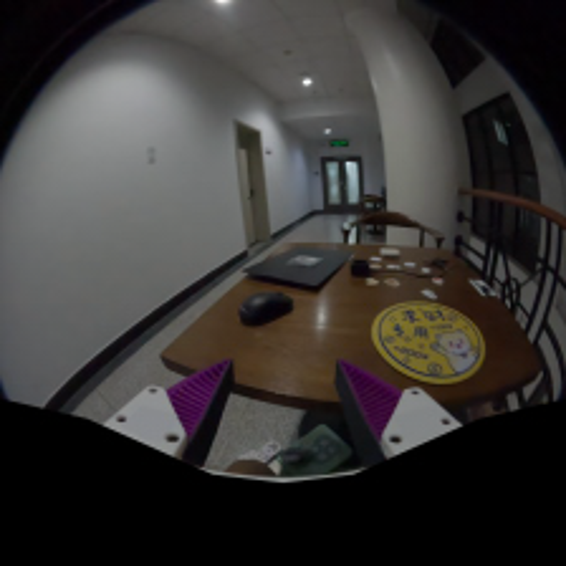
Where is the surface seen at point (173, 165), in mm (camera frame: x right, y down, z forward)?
(-1063, -1125, 1716)

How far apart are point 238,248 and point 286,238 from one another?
1.522 m

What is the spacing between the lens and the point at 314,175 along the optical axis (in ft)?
22.152

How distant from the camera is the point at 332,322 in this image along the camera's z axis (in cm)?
37.9

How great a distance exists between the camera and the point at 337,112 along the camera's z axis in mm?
3556

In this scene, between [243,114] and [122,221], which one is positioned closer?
[122,221]

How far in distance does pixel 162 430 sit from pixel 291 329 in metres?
0.314

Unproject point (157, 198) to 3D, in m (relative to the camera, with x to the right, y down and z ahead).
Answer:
(-1.123, -0.751, 1.643)

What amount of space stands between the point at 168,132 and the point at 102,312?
169.6cm

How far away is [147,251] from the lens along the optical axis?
1.644 meters

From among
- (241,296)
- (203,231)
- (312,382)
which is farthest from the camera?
(203,231)

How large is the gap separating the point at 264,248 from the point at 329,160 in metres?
4.639

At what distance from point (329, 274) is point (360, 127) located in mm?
5953

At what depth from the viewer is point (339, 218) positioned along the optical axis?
649.5 cm

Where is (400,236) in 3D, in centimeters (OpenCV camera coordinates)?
(105.8, -41.6, 177.4)

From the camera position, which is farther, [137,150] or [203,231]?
[203,231]

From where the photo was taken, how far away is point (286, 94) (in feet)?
10.995

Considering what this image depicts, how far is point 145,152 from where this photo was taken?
1356 mm

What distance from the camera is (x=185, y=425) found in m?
0.071

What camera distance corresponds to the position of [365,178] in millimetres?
6237

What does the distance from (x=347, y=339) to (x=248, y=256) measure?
3263 mm

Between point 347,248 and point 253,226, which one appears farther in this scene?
point 253,226

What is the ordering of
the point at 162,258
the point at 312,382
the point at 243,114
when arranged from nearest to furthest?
the point at 312,382 → the point at 162,258 → the point at 243,114
